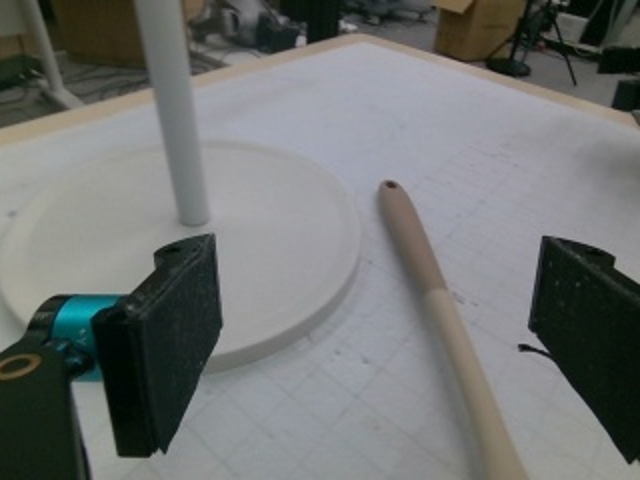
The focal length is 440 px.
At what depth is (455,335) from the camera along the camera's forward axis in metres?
0.214

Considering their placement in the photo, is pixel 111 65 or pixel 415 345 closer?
pixel 415 345

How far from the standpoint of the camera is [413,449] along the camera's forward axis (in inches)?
7.24

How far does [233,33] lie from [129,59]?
595 millimetres

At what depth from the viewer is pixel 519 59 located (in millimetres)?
3000

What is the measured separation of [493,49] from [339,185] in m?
3.131

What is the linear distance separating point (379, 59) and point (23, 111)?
1827mm

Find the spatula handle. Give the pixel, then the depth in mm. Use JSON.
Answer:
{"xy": [425, 271], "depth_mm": 250}

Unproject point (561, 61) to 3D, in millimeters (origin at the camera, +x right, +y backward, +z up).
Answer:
(1752, -3075, 1301)

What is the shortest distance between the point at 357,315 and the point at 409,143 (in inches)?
8.53

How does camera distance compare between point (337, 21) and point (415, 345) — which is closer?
point (415, 345)

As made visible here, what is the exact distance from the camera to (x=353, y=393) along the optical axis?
0.202 meters

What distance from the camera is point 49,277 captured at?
232 mm

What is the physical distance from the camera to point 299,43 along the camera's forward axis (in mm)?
2510

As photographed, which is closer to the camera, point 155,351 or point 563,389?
point 155,351

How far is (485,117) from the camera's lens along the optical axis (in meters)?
0.462

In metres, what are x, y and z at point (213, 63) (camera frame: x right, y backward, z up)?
(-0.579, -2.373, 0.962)

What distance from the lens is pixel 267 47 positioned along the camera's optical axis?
2.532 metres
